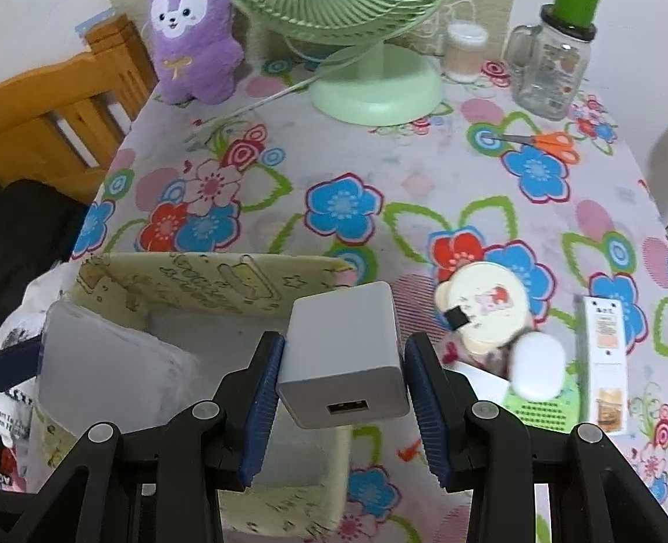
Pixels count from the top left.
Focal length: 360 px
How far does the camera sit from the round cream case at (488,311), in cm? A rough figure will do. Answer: About 27 cm.
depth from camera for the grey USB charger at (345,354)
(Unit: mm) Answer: About 107 mm.
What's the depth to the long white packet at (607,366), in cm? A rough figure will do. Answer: About 22 cm.
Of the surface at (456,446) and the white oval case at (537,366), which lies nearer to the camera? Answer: The surface at (456,446).
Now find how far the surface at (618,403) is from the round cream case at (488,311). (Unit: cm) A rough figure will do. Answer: About 14 cm.
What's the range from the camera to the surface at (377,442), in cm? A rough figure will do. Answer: About 24 cm.
